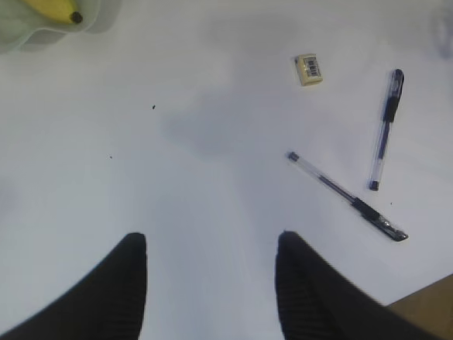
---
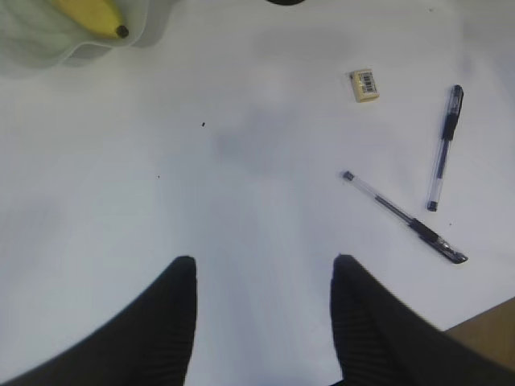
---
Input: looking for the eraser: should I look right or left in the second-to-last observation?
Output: right
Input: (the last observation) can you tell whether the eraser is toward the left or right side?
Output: right
